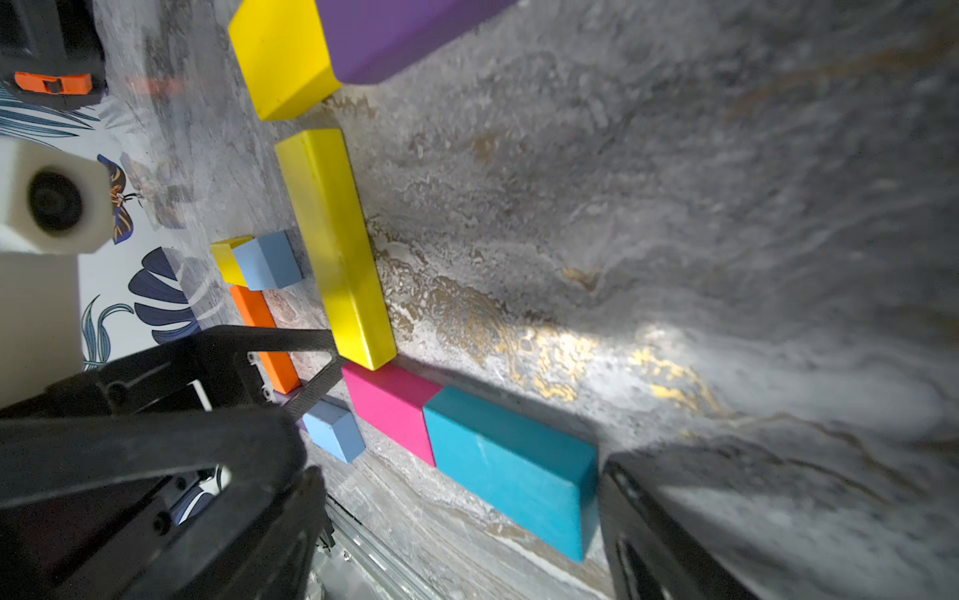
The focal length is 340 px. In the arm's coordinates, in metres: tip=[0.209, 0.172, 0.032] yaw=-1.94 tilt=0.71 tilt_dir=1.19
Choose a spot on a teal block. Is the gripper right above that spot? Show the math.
Teal block: at (527, 467)
Going straight down, the gripper lands at: (495, 452)
Error right in the image ≈ 0.011 m
Error up in the image ≈ 0.003 m
Image right, in the arm's axes = (cos(yaw), sin(yaw)) = (cos(-1.94), sin(-1.94)) = (-0.361, -0.933)
Image up, in the arm's axes = (-sin(yaw), cos(yaw)) = (0.933, -0.361)
Move = error right × image right + error up × image up = 0.011 × (-0.361, -0.933) + 0.003 × (0.933, -0.361) = (-0.001, -0.011) m
Target = tip + move = (0.209, 0.172) + (-0.001, -0.011) = (0.208, 0.161) m
Distance to move = √((-0.001)² + (-0.011)²) = 0.011 m
Lined up (within 0.02 m)? 0.011 < 0.02, so yes
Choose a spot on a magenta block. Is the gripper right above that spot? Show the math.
Magenta block: at (391, 394)
Going straight down, the gripper lands at: (495, 452)
Error right in the image ≈ -0.052 m
Error up in the image ≈ -0.007 m, after correcting for the viewing angle (in raw pixels, the point is above the landing spot)
Image right, in the arm's axes = (cos(yaw), sin(yaw)) = (cos(-1.94), sin(-1.94)) = (-0.361, -0.933)
Image up, in the arm's axes = (-sin(yaw), cos(yaw)) = (0.933, -0.361)
Move = error right × image right + error up × image up = -0.052 × (-0.361, -0.933) + (-0.007) × (0.933, -0.361) = (0.012, 0.051) m
Target = tip + move = (0.209, 0.172) + (0.012, 0.051) = (0.221, 0.223) m
Distance to move = √(0.012² + 0.051²) = 0.052 m
Lined up (within 0.02 m)? 0.052 ≥ 0.02, so no
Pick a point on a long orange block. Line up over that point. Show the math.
Long orange block: at (251, 303)
Going straight down, the gripper lands at: (495, 452)
Error right in the image ≈ -0.235 m
Error up in the image ≈ -0.033 m, after correcting for the viewing angle (in raw pixels, the point is above the landing spot)
Image right, in the arm's axes = (cos(yaw), sin(yaw)) = (cos(-1.94), sin(-1.94)) = (-0.361, -0.933)
Image up, in the arm's axes = (-sin(yaw), cos(yaw)) = (0.933, -0.361)
Move = error right × image right + error up × image up = -0.235 × (-0.361, -0.933) + (-0.033) × (0.933, -0.361) = (0.054, 0.231) m
Target = tip + move = (0.209, 0.172) + (0.054, 0.231) = (0.263, 0.403) m
Distance to move = √(0.054² + 0.231²) = 0.237 m
Lined up to begin with (within 0.02 m)? 0.237 ≥ 0.02, so no
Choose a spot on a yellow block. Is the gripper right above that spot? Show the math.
Yellow block: at (314, 161)
Going straight down, the gripper lands at: (495, 452)
Error right in the image ≈ -0.082 m
Error up in the image ≈ 0.074 m
Image right, in the arm's axes = (cos(yaw), sin(yaw)) = (cos(-1.94), sin(-1.94)) = (-0.361, -0.933)
Image up, in the arm's axes = (-sin(yaw), cos(yaw)) = (0.933, -0.361)
Move = error right × image right + error up × image up = -0.082 × (-0.361, -0.933) + 0.074 × (0.933, -0.361) = (0.099, 0.050) m
Target = tip + move = (0.209, 0.172) + (0.099, 0.050) = (0.308, 0.222) m
Distance to move = √(0.099² + 0.050²) = 0.111 m
Lined up (within 0.02 m)? 0.111 ≥ 0.02, so no
